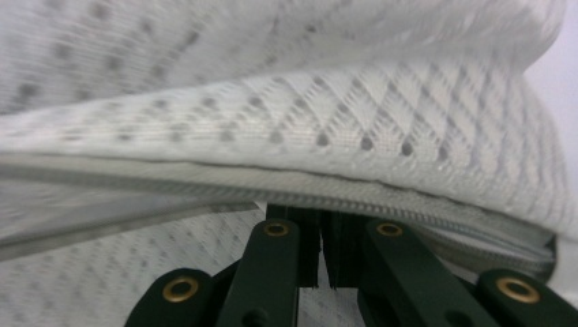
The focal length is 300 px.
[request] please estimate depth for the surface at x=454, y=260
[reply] The camera sees the surface at x=454, y=260 at a depth of 8.6 cm.
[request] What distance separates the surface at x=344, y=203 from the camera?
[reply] The distance from the camera to the surface at x=344, y=203 is 7.8 cm.
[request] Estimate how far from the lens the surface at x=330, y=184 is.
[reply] Along the camera's viewing axis, the surface at x=330, y=184 is 7.8 cm out.
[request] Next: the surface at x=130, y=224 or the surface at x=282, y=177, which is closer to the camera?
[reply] Comparing how far the surface at x=130, y=224 and the surface at x=282, y=177 are from the camera, the nearer is the surface at x=282, y=177.
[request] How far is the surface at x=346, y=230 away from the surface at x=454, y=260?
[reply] The distance separating the surface at x=346, y=230 and the surface at x=454, y=260 is roughly 3.6 cm.
